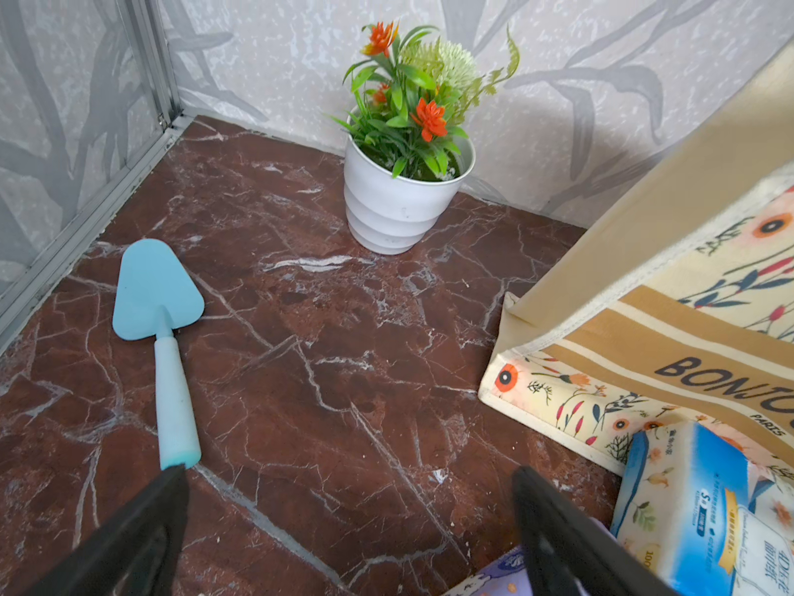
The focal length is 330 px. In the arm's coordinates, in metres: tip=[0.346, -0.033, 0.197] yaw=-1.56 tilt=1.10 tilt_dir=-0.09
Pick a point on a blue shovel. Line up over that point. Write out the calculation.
Blue shovel: at (159, 295)
Going straight down, the gripper lands at: (303, 525)
Error right in the image: about -0.146 m
Error up in the image: about 0.163 m
Image right, in the arm's axes = (cos(yaw), sin(yaw)) = (cos(-1.56), sin(-1.56)) = (0.011, -1.000)
Image up, in the arm's axes = (-sin(yaw), cos(yaw)) = (1.000, 0.011)
Move = error right * image right + error up * image up = -0.146 * (0.011, -1.000) + 0.163 * (1.000, 0.011) = (0.161, 0.148) m
New position = tip + move = (0.346, -0.033) + (0.161, 0.148) = (0.507, 0.115) m
Length of the move = sqrt(0.161^2 + 0.148^2) = 0.219 m
Lined up before the move (within 0.02 m)? 0.219 >= 0.02, so no
